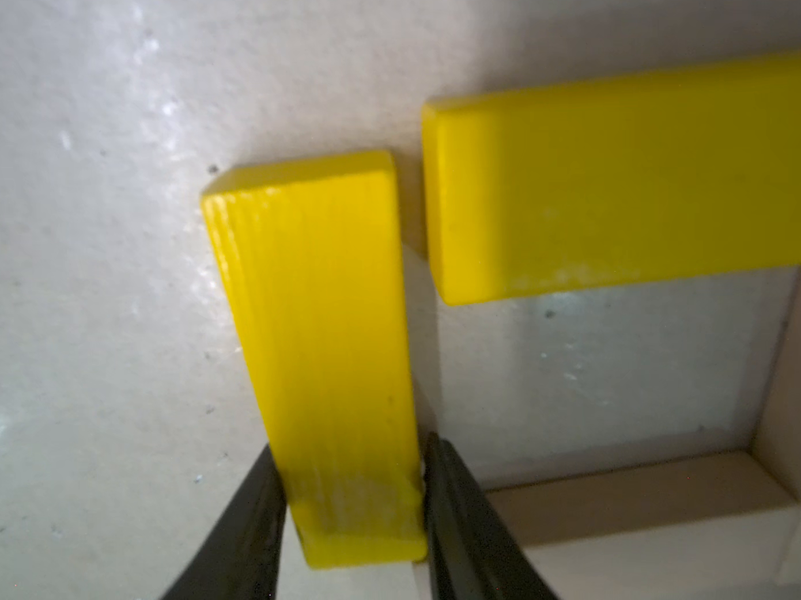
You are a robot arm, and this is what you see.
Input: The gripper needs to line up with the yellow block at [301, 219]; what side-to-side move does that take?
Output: Left: 1.0 cm
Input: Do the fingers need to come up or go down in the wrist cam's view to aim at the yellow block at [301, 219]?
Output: Up
